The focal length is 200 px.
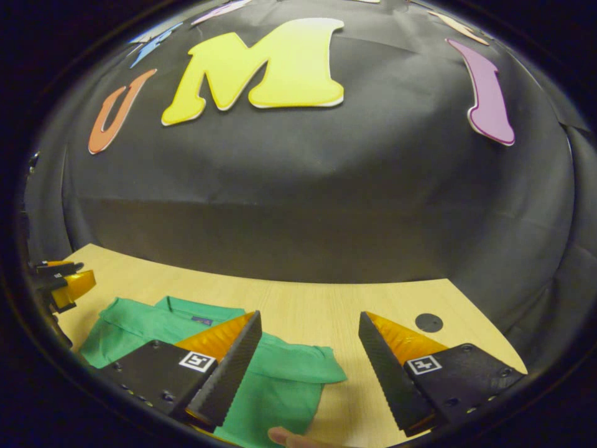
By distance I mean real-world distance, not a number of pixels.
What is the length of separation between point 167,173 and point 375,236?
39.4 cm

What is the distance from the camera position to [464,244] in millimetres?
298

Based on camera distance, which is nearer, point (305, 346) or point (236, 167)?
point (305, 346)

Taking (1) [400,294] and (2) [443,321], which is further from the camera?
(1) [400,294]

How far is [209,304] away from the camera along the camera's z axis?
29.5 cm

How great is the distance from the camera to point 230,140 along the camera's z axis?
274 mm

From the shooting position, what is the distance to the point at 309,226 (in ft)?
1.021

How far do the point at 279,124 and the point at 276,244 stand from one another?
8.66 inches

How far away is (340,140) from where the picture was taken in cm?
25.5

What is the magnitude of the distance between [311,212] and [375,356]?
24.0 centimetres

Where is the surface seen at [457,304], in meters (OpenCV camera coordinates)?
(0.313, 0.182, 0.268)

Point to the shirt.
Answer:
[287,379]

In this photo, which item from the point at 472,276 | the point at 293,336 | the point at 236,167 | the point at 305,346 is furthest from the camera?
the point at 472,276

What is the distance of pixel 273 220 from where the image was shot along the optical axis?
0.311 meters

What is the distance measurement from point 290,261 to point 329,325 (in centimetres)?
14.4

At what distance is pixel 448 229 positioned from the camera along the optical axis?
0.291m

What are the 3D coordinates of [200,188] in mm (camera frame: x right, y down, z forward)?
(-164, -68, 299)

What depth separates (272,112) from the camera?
0.256 meters

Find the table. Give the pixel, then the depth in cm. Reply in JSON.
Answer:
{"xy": [312, 298], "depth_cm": 33.0}
